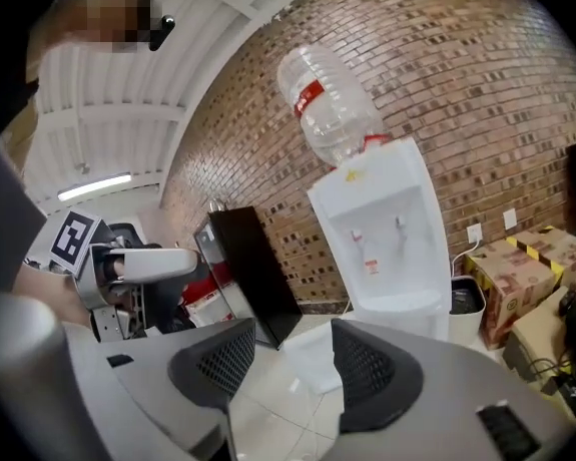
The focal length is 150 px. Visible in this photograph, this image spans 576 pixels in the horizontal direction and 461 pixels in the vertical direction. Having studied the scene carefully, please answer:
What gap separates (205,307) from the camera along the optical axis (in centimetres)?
126.5

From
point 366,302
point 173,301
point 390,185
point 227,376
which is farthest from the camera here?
point 366,302

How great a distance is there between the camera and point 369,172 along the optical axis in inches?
12.16

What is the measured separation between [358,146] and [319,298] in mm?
1086

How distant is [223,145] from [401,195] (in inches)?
57.20

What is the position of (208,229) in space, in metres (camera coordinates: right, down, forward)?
(-0.520, -0.009, 0.939)

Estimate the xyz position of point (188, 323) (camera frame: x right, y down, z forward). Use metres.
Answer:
(-0.613, 0.549, 0.735)

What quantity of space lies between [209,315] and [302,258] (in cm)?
107.1

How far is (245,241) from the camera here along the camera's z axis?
41.55 inches

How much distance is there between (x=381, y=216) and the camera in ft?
1.098

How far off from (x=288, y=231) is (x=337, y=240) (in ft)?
2.351

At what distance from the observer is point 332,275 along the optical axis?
3.307 feet

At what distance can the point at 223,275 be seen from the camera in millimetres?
989

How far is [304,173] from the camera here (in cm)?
92.7

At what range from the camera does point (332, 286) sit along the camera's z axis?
1.029 metres

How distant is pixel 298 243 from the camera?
1.096m

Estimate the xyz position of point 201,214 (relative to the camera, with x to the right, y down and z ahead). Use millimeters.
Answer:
(-1082, -206, 1777)

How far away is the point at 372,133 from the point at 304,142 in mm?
606

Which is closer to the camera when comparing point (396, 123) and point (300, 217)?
point (396, 123)

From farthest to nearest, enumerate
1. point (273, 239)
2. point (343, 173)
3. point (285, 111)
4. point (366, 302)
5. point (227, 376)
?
1. point (273, 239)
2. point (285, 111)
3. point (366, 302)
4. point (343, 173)
5. point (227, 376)

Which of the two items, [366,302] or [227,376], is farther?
[366,302]

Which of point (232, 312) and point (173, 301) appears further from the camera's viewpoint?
point (232, 312)

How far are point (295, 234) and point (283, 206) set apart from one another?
210 mm
